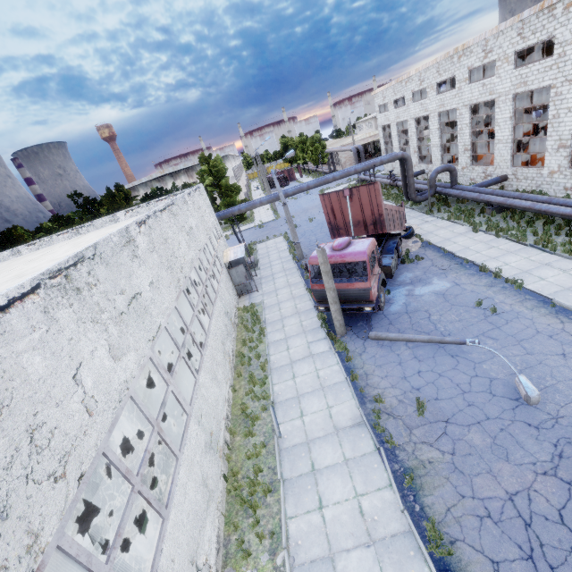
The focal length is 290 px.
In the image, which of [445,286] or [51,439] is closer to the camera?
[51,439]

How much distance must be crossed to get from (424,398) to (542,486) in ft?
10.3

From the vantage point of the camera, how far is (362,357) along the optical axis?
476 inches

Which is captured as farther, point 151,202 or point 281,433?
point 151,202

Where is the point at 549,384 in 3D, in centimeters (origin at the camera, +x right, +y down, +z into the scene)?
(802, 301, 872)

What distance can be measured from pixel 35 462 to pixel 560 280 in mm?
17845

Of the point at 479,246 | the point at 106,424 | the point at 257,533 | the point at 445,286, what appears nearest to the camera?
the point at 106,424

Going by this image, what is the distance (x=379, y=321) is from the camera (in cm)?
1380

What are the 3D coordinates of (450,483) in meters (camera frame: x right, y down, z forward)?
(4.19, 5.03, 7.30)

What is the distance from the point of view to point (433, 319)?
41.9 ft

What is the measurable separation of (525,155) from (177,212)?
28498mm

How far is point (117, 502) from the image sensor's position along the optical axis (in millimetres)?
9500

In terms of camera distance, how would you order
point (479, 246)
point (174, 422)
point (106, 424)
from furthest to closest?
point (479, 246) → point (174, 422) → point (106, 424)

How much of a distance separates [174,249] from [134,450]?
805 centimetres

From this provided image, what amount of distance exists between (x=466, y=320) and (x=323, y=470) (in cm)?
848

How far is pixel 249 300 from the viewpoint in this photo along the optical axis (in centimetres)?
2006

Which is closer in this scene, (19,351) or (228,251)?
(19,351)

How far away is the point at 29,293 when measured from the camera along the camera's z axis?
176 inches

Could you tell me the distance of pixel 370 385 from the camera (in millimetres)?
10672

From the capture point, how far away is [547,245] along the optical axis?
48.5 ft

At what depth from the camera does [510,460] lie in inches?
289

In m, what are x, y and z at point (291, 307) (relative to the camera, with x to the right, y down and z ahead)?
(0.35, 1.33, 17.39)

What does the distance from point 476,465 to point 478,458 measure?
215mm
